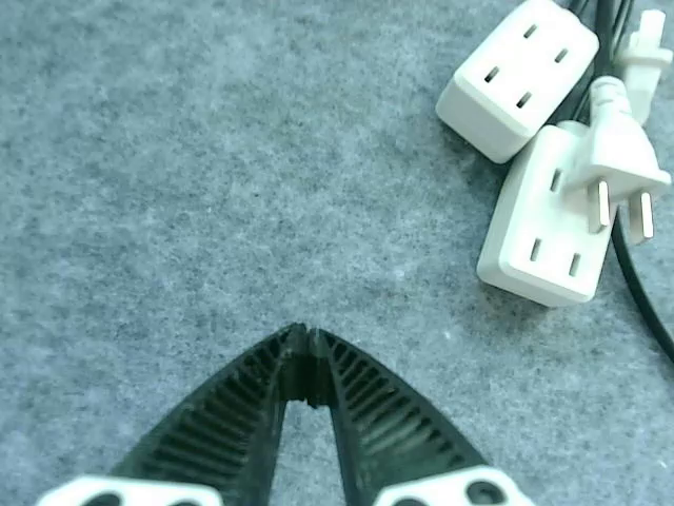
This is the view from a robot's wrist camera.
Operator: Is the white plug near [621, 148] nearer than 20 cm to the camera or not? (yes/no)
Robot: yes
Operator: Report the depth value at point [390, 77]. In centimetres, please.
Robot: 15.5
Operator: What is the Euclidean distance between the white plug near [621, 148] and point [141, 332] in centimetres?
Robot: 14.0
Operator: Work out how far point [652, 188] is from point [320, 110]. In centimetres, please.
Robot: 9.6
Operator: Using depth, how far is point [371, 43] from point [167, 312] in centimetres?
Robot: 10.6
